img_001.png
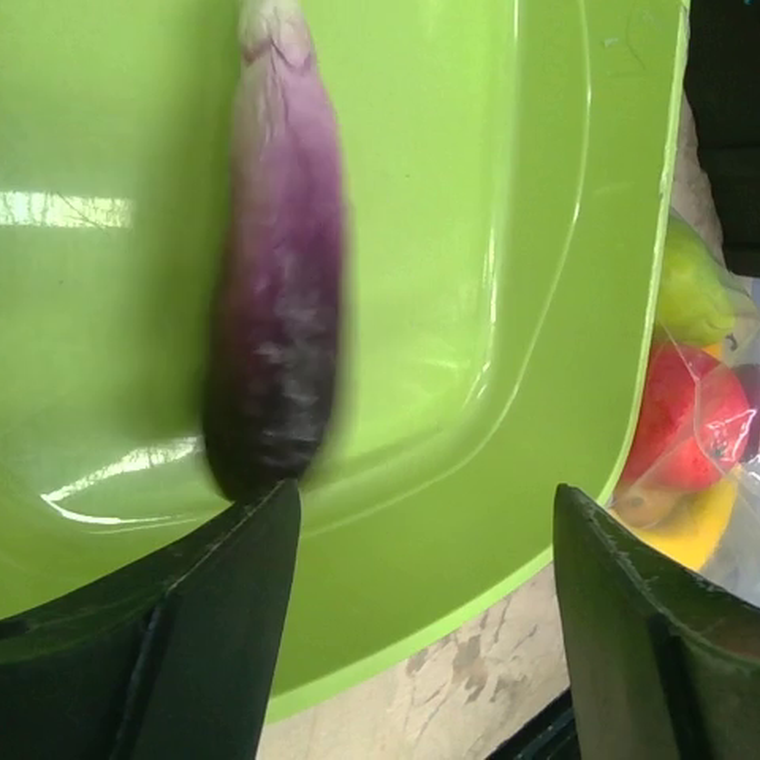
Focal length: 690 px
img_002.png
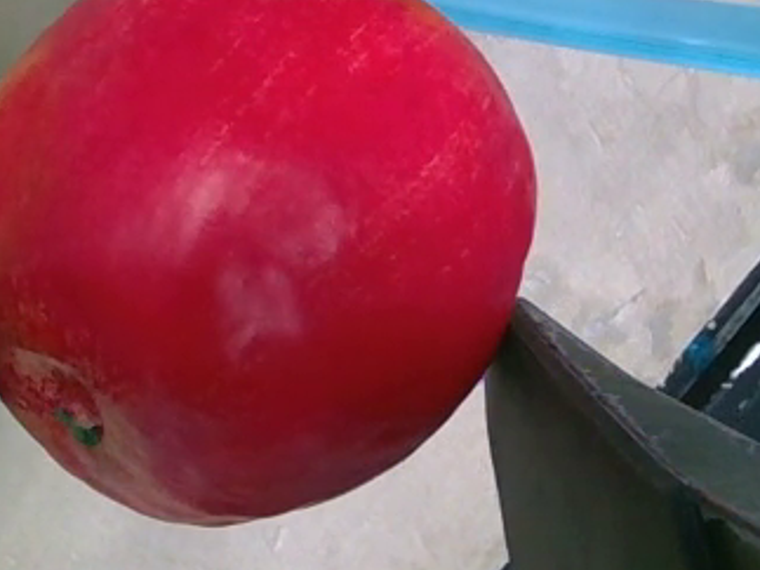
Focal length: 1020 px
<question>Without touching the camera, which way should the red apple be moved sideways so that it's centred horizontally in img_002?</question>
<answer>Right.</answer>
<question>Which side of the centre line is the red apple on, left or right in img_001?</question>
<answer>Right.</answer>
